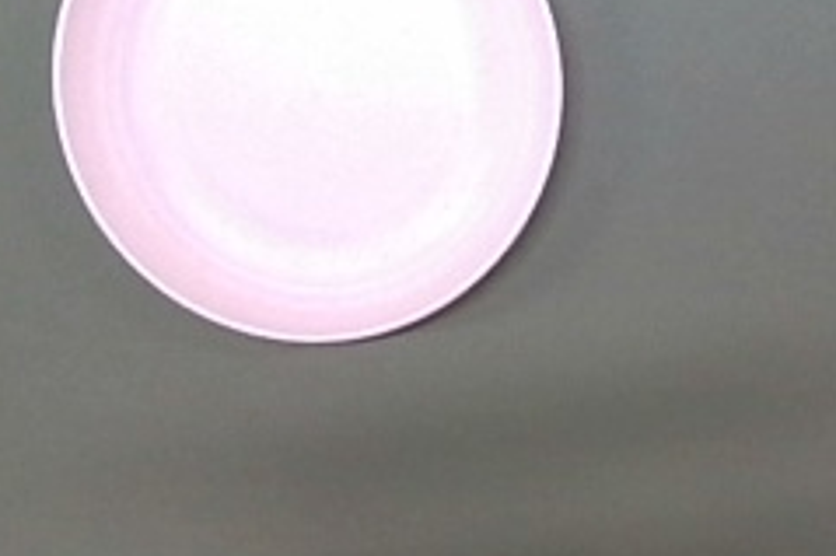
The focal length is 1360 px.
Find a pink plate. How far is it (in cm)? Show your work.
Location: (306, 43)
Endpoints: (57, 82), (557, 82)
Span in the image = 557 - 57 = 500 px
Actual span: about 19.4 cm
Distance = focal length * actual span / span in the image = 1360 * 19.4 / 500 = 52.8 cm
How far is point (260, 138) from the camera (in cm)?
54.1
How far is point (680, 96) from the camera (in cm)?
54.5
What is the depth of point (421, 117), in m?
0.540
